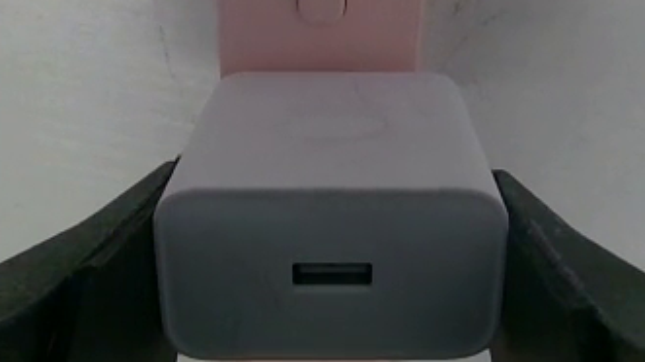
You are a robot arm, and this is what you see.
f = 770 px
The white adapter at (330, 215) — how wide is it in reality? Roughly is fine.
Approximately 0.05 m
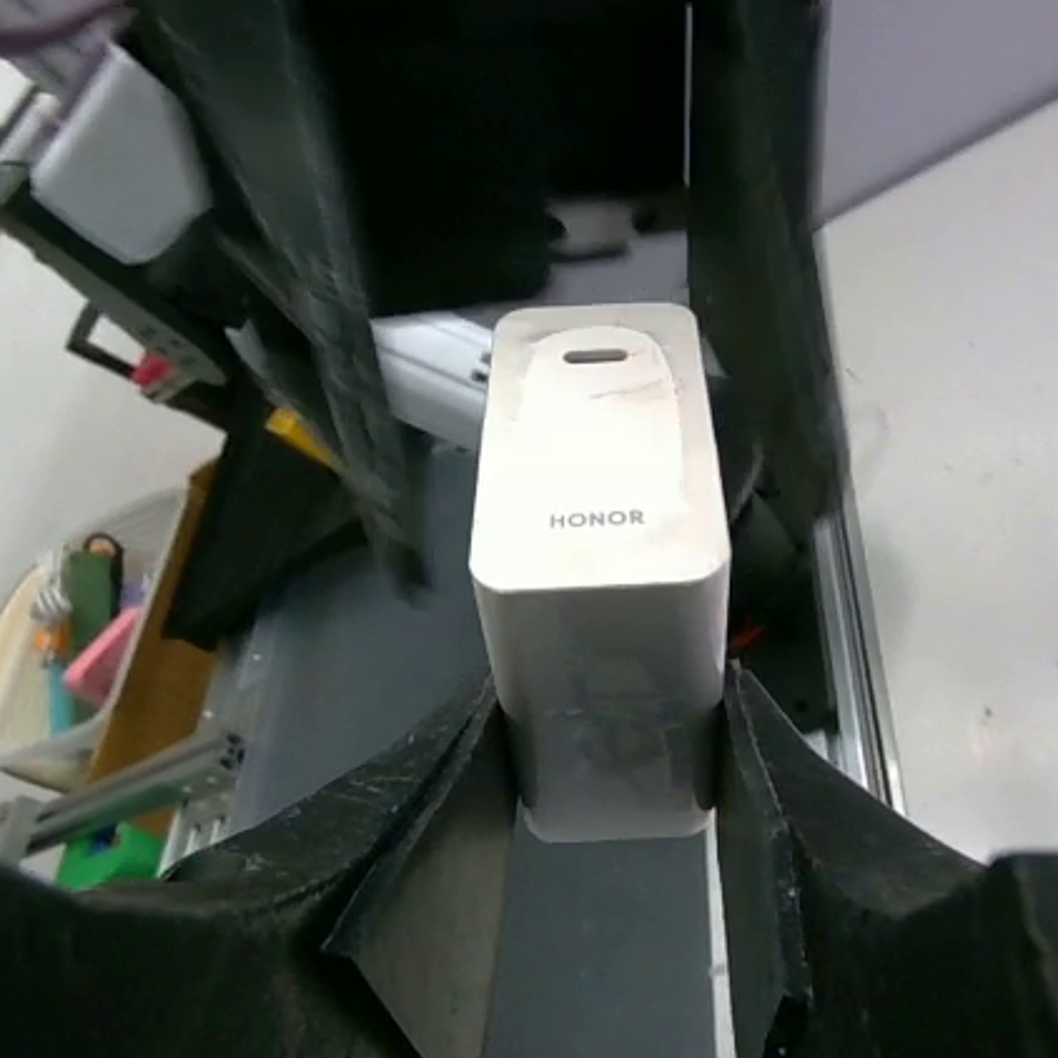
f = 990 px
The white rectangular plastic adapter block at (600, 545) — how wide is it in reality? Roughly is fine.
Approximately 0.03 m
